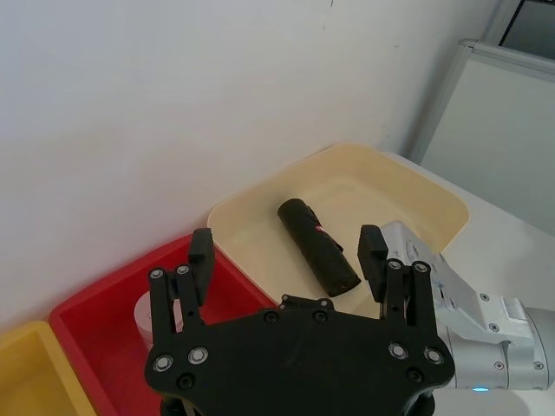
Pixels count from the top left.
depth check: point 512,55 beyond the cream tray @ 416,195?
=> yes
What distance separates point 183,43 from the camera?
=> 30.1 centimetres
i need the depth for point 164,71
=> 30.4 centimetres
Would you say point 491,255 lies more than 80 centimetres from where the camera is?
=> no
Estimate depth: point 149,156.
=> 34.2 centimetres
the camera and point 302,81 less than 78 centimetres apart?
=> yes
